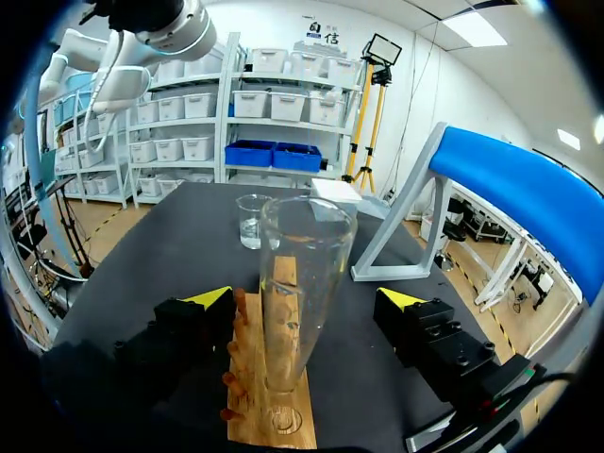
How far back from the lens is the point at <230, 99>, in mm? Its depth is about 1429 millimeters.
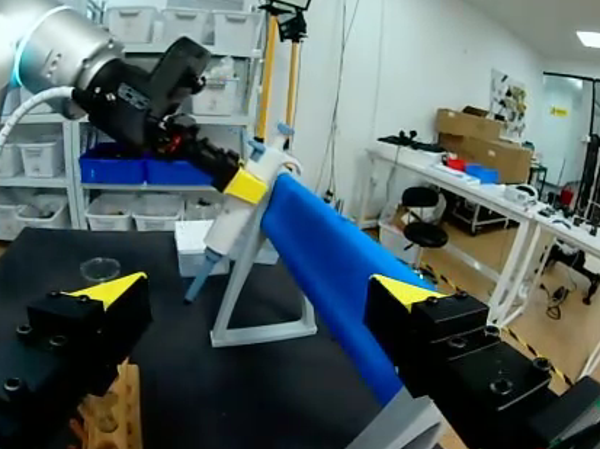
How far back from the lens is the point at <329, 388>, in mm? Its depth is about 380 millimeters.
